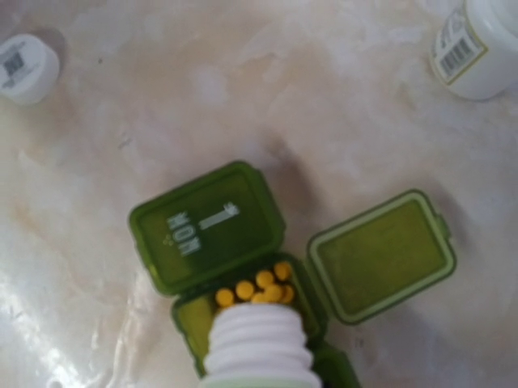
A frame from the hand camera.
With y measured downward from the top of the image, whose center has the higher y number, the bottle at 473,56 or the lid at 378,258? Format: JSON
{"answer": "the lid"}
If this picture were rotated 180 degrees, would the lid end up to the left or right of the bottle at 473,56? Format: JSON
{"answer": "right"}
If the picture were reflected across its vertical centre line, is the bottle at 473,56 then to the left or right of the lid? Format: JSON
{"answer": "left"}
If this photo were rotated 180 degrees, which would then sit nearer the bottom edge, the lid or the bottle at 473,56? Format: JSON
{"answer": "the bottle"}
